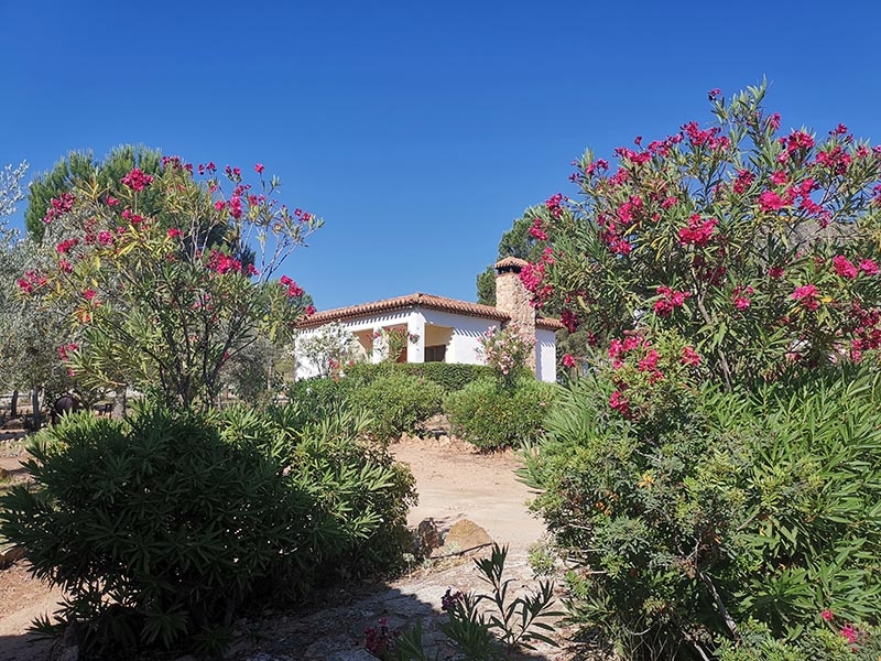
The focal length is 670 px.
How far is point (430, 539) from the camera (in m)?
5.992
